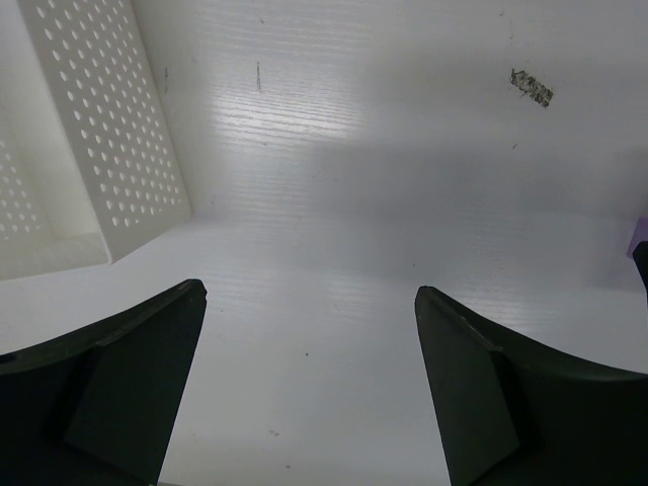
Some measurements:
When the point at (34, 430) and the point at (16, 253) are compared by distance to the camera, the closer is the point at (34, 430).
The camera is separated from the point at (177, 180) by 0.28 metres.
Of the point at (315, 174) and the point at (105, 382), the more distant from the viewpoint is the point at (315, 174).
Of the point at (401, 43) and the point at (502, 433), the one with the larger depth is the point at (401, 43).
